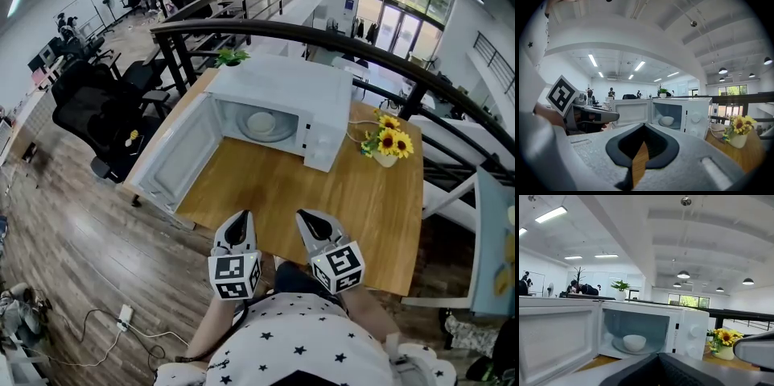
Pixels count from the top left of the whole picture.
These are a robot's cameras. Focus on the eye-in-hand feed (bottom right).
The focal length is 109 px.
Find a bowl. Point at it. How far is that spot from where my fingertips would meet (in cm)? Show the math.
Where the fingertips would meet: at (664, 351), depth ≈ 11.0 cm
Bowl: at (633, 342), depth ≈ 44.0 cm
Forward = object depth − fingertip depth = 44.0 − 11.0 = 33.0 cm
Right of the fingertips ≈ -10.6 cm
Down from the fingertips ≈ 12.4 cm
Straight-line distance = √(forward² + right² + down²) = √(33.0² + (-10.6)² + 12.4²) = 36.8 cm
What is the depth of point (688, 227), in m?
3.163
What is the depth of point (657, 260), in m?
5.385
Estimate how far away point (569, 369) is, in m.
0.263
